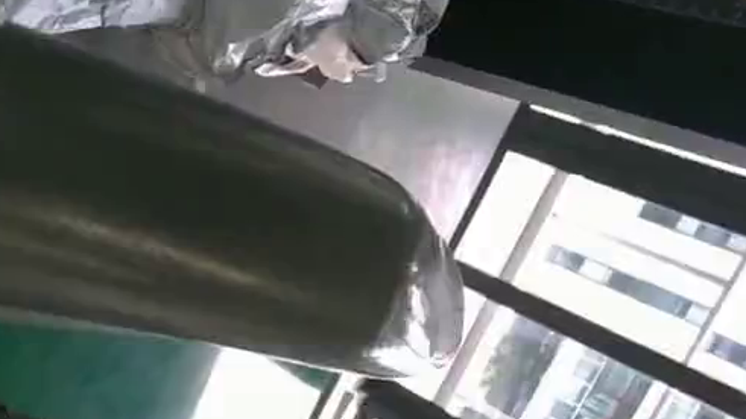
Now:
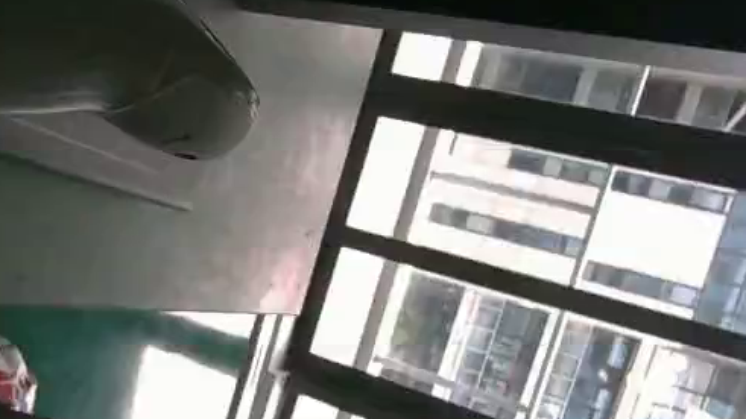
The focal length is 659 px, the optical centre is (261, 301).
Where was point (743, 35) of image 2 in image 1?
out of view
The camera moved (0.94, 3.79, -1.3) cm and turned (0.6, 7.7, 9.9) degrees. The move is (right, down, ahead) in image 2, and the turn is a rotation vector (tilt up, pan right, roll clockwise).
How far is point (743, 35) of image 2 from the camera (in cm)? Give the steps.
Match in image 1: out of view, so can't triangulate
Depth ≈ 31.3 cm
